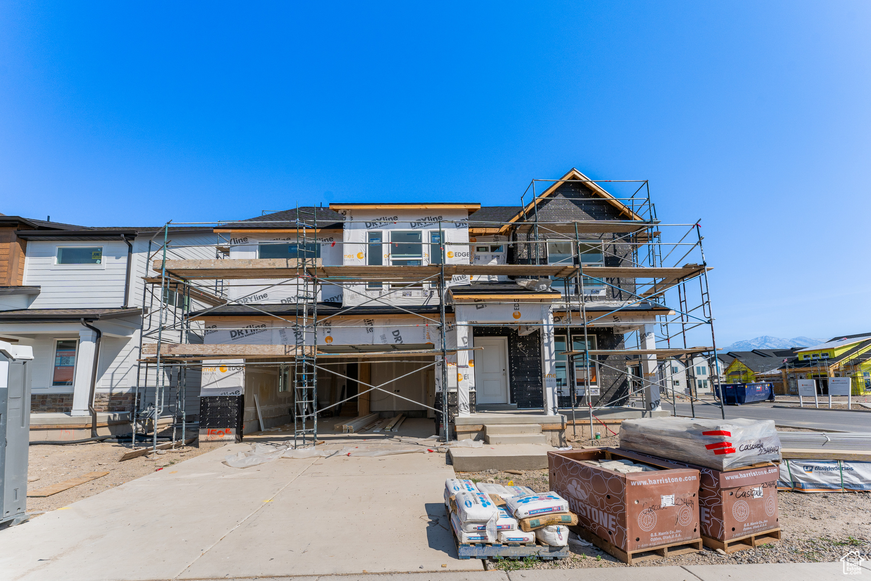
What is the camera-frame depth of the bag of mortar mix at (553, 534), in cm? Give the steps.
Opposite edges: (534, 532), (568, 532)
Real size across the line of sight ≈ 34.2 cm
Apparent size = 568 - 534 = 34 px
Focal length ≈ 440 px
Distance = focal length × real size / apparent size = 440 × 34.2 / 34 = 442.6 cm
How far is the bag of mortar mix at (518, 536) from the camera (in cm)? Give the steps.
Opposite edges: (497, 536), (535, 536)
Real size across the line of sight ≈ 37.0 cm
Apparent size = 535 - 497 = 38 px
Distance = focal length × real size / apparent size = 440 × 37.0 / 38 = 428.4 cm
